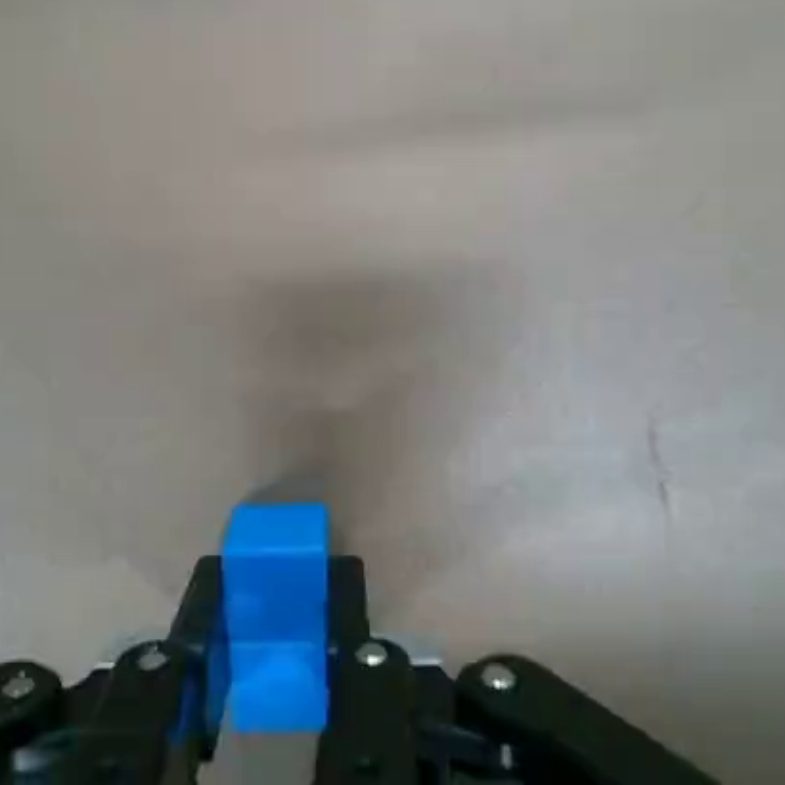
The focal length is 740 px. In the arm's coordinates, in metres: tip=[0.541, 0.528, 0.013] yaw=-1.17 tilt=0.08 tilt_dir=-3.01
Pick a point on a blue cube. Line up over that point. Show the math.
Blue cube: pixel (276, 602)
Spot straight below the gripper: (285, 588)
Gap right in the picture ≈ 0.000 m
Gap up in the picture ≈ 0.009 m
Picture right, in the arm's axes = (cos(yaw), sin(yaw)) = (cos(-1.17), sin(-1.17)) = (0.390, -0.921)
Picture up, in the arm's axes = (-sin(yaw), cos(yaw)) = (0.921, 0.390)
Move = gap right · picture right + gap up · picture up = 0.000 · (0.390, -0.921) + 0.009 · (0.921, 0.390) = (0.008, 0.004) m
Goal = tip + move = (0.541, 0.528) + (0.008, 0.004) = (0.549, 0.532) m
Length of the move = √(0.008² + 0.004²) = 0.009 m
Lined up before the move (within 0.02 m)? 0.009 < 0.02, so yes
